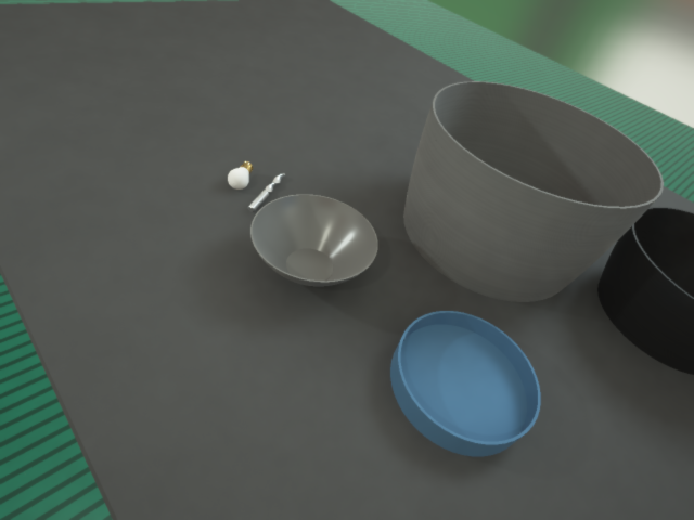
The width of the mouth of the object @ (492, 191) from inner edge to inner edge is 20.1 centimetres.
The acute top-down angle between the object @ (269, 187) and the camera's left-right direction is 70 deg.
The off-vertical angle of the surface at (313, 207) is 33 deg.
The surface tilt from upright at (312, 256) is 90 deg.
